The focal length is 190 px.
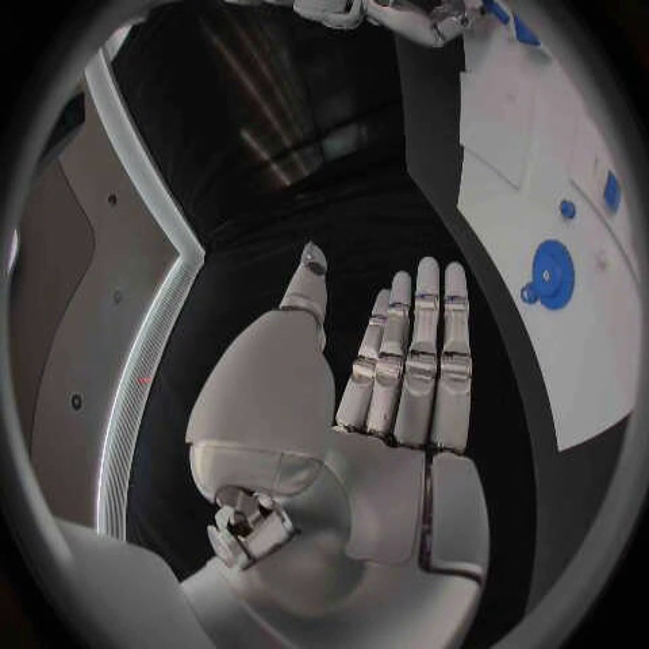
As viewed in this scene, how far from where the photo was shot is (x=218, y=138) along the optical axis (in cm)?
77.9

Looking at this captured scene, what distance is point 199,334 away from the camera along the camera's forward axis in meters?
1.00

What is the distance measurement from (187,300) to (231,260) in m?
0.47

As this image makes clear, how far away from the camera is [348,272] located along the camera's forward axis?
2.880 ft

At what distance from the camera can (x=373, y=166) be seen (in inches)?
39.70

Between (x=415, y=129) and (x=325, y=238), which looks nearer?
(x=415, y=129)

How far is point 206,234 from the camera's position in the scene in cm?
126.5

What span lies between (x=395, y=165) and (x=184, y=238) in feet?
5.30

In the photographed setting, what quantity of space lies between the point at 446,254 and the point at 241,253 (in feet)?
4.27

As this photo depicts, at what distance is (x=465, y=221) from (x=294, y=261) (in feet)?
2.89

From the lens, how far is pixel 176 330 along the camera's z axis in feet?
3.66

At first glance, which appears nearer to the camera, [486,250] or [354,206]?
[486,250]

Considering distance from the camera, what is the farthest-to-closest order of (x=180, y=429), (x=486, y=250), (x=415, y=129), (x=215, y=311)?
1. (x=215, y=311)
2. (x=180, y=429)
3. (x=415, y=129)
4. (x=486, y=250)

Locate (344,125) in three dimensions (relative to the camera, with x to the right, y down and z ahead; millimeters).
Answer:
(90, -914, 818)

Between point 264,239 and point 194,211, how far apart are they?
24.89 inches

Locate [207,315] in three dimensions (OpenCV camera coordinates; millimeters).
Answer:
(-786, -49, 1052)

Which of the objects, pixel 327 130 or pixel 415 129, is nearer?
pixel 415 129

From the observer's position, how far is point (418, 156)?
1.256ft

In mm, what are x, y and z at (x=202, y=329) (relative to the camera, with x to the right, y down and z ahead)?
(-806, 21, 1018)

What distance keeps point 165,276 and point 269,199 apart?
943 mm

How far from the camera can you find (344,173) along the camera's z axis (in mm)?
1050

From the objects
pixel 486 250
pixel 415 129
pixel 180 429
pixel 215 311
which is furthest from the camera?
pixel 215 311

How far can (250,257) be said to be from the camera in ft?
3.81
